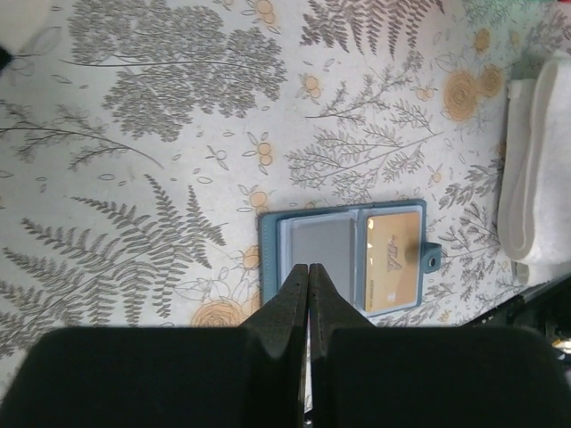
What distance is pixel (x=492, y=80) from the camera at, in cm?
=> Pixel (x=492, y=80) sits about 35.3 centimetres away.
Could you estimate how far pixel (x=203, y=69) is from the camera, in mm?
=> That's 256 millimetres.
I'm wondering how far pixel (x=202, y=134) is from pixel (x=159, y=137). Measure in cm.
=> Somewhere around 2.8 centimetres.
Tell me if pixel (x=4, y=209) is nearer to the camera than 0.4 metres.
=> Yes.
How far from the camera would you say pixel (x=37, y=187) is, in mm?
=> I'd say 233 millimetres.
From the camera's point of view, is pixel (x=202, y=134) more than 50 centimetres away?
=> No.
